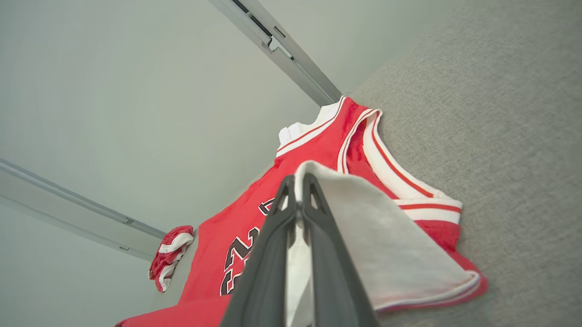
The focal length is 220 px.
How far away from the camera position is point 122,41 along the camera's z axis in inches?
22.51

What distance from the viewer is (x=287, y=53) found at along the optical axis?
60.1cm

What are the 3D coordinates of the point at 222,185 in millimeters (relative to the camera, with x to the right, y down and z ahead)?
(-274, 93, 893)

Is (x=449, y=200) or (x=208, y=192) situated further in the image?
(x=208, y=192)

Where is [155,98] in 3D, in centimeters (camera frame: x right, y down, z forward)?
(-41.0, -19.4, 66.9)

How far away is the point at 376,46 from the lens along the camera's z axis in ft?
1.922

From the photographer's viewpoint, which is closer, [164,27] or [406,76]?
[406,76]

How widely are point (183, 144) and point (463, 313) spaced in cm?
81.5

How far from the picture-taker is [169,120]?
2.341ft

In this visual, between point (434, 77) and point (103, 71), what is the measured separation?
0.806 m

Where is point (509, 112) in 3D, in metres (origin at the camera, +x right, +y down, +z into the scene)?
(0.160, -0.037, 0.158)

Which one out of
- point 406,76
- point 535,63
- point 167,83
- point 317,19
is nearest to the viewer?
point 535,63

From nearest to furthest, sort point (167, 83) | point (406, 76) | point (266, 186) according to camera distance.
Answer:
point (406, 76), point (266, 186), point (167, 83)

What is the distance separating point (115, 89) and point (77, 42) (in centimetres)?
14.2

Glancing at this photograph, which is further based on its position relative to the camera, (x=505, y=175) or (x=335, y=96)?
(x=335, y=96)

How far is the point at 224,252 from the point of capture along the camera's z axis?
13.88 inches

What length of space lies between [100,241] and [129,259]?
0.444 feet

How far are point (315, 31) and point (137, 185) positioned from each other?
2.854ft

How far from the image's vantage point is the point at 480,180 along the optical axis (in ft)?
0.488

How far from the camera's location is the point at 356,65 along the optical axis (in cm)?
61.6

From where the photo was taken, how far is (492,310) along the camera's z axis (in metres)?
0.112

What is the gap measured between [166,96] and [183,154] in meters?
0.212

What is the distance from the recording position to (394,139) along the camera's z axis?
0.227m
